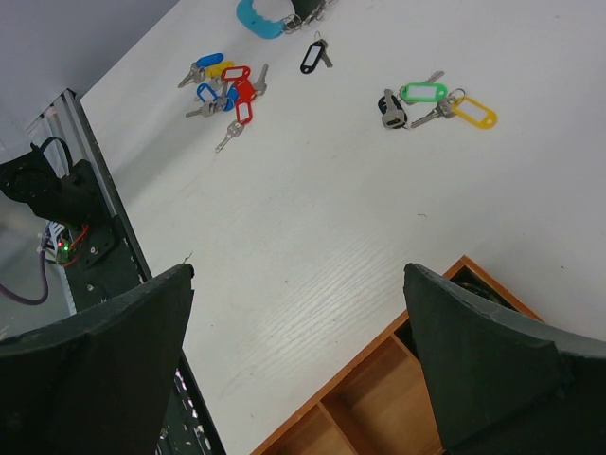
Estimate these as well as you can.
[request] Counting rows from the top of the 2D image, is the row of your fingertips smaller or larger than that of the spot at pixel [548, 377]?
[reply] smaller
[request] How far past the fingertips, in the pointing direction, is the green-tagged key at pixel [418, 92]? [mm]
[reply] 295 mm
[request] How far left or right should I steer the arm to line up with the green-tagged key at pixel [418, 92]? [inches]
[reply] 5.2 in to the right
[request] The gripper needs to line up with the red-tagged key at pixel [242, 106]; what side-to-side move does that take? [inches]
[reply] 3.2 in to the left
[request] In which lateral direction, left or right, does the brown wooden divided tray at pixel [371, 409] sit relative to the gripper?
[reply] right
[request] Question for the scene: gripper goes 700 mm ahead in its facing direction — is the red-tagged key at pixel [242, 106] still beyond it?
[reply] no
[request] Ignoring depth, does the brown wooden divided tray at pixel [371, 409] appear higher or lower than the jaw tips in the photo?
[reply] lower
